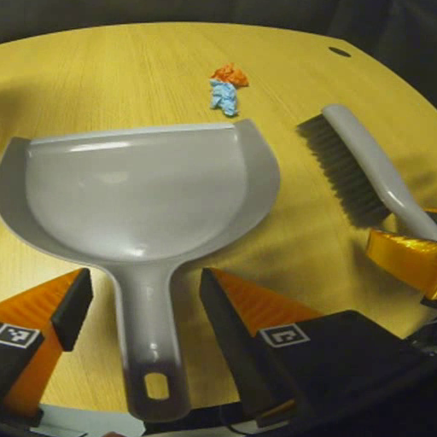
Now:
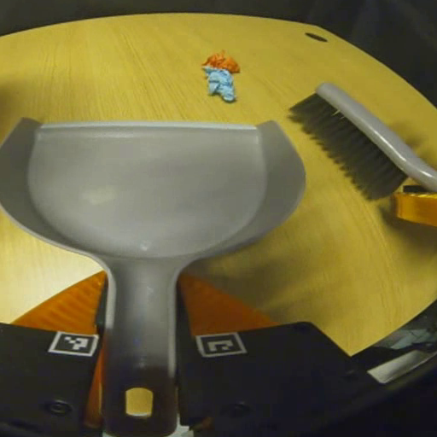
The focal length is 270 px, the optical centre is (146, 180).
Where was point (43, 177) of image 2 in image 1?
[35, 180]
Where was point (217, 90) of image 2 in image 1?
[218, 103]
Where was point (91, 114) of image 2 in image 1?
[92, 122]
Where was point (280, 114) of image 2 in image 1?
[282, 133]
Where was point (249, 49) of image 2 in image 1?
[264, 62]
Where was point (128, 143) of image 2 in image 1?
[118, 153]
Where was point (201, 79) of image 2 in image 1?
[205, 92]
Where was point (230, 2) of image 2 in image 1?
[253, 14]
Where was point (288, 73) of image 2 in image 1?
[300, 89]
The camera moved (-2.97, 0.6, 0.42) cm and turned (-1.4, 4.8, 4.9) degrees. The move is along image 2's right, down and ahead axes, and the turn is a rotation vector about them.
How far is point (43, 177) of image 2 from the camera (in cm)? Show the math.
Same point in image 1: (35, 180)
Lens distortion: too large to triangulate
Depth by eye ~ 19.2 cm
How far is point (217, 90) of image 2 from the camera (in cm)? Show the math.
Same point in image 1: (218, 103)
Lens distortion: too large to triangulate
Depth by eye ~ 27.8 cm
